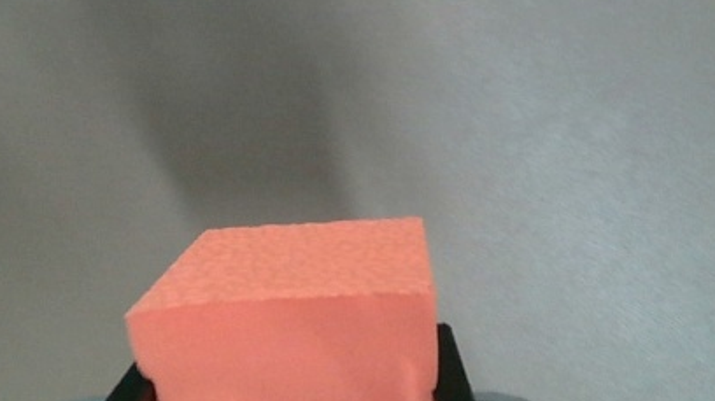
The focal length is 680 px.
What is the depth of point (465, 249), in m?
0.282
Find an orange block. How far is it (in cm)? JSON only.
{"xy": [284, 338], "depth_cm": 11.9}
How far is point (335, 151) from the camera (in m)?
0.285
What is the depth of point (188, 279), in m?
0.136
